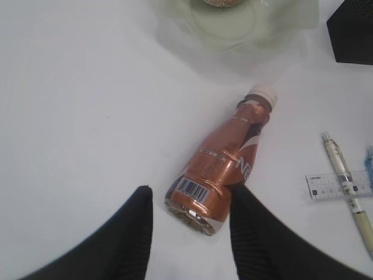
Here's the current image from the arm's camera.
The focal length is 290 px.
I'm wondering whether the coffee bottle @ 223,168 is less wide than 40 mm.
No
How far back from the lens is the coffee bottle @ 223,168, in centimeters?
24.9 cm
